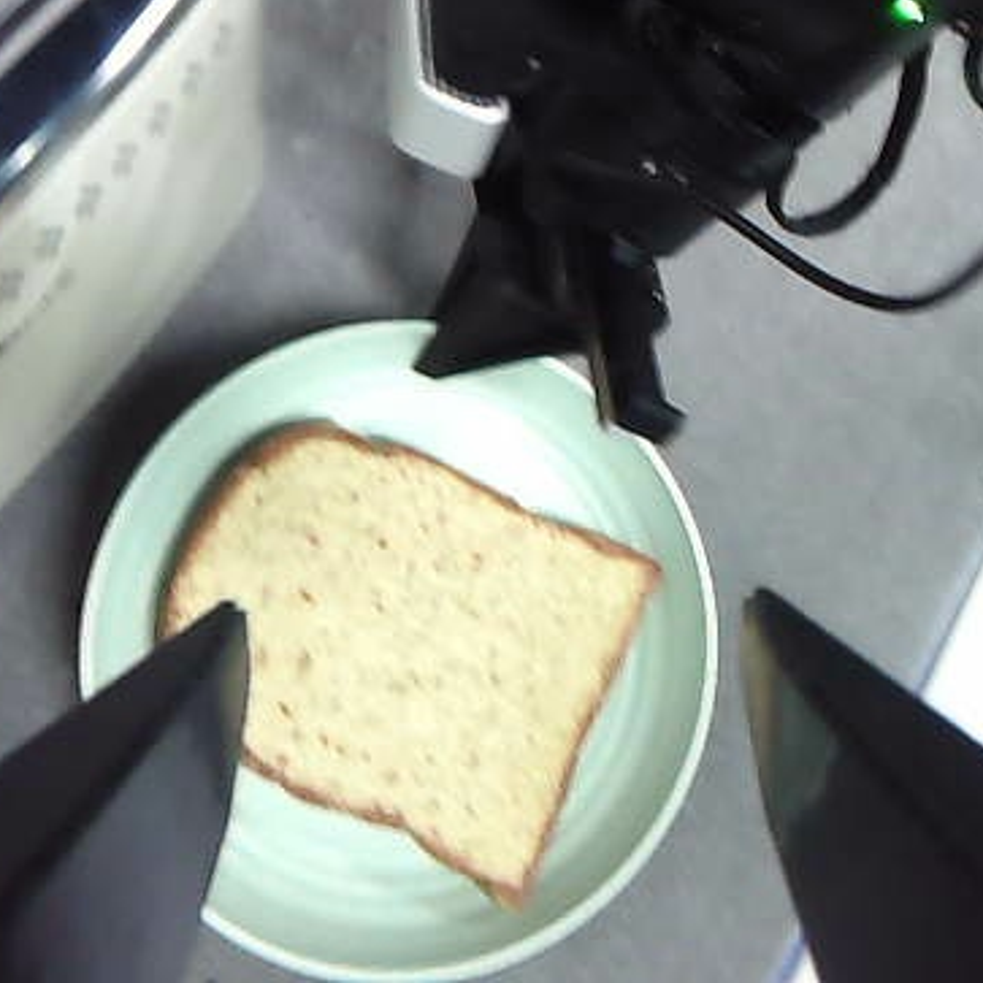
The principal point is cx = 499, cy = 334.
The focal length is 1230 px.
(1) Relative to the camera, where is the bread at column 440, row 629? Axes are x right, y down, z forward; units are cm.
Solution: [-1.9, 9.4, 39.2]
